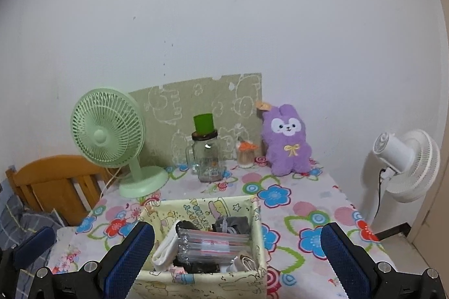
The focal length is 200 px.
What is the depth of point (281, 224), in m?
0.390
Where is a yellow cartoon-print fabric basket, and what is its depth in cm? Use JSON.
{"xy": [200, 289], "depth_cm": 21.1}
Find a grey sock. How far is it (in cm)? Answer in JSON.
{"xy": [232, 224], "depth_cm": 29.6}
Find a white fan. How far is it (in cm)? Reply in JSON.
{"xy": [401, 165], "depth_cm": 53.3}
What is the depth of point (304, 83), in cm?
59.1
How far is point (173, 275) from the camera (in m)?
0.198
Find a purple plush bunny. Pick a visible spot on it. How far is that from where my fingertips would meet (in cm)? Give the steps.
Where the fingertips would meet: pixel (238, 221), depth ≈ 12.9 cm
Purple plush bunny: pixel (287, 142), depth ≈ 54.5 cm
Ahead = object depth − fingertip depth = 54.5 − 12.9 = 41.6 cm
Right of the fingertips ≈ 14.0 cm
Down from the fingertips ≈ -10.3 cm
Distance = √(ahead² + right² + down²) = √(41.6² + 14.0² + (-10.3)²) = 45.1 cm
